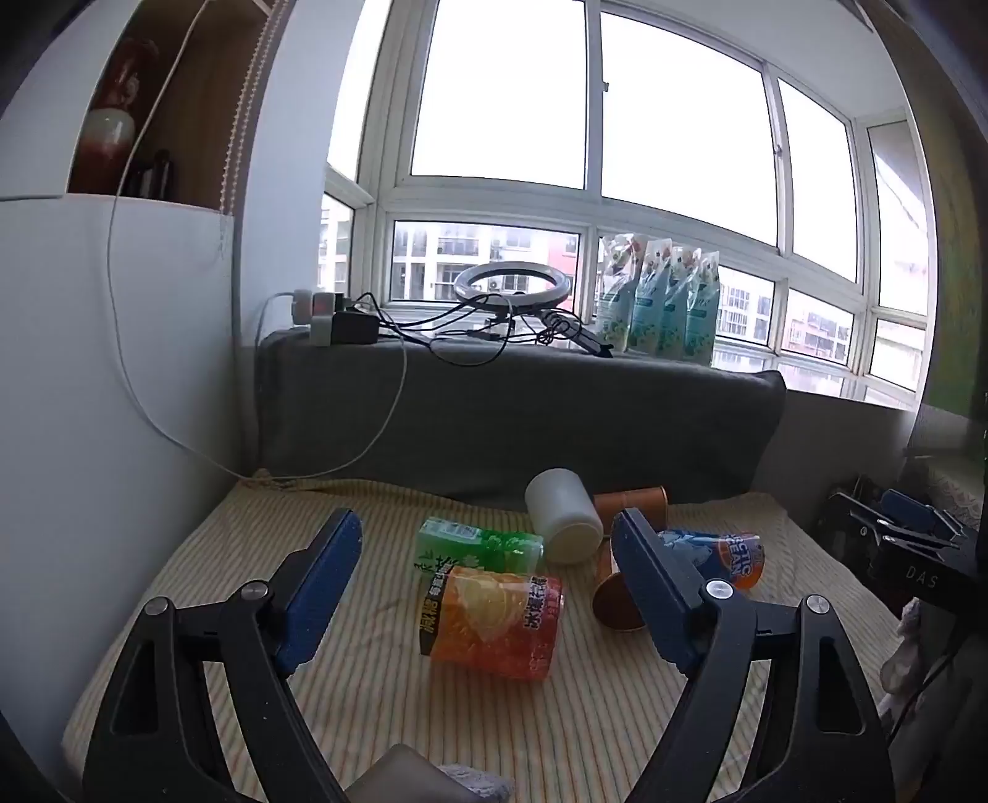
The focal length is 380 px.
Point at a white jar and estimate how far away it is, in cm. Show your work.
Location: (560, 506)
Edges: (533, 528), (592, 504)
Size in the image = √((592 − 533)² + (528 − 504)²) = 64 px
Real size ≈ 6.6 cm
Depth = focal length × real size / size in the image = 380 × 6.6 / 64 = 39.2 cm
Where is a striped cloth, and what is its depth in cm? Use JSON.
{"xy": [615, 723], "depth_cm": 19.3}
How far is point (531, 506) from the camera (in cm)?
41.3
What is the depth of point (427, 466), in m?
0.503
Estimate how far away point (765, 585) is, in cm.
31.4
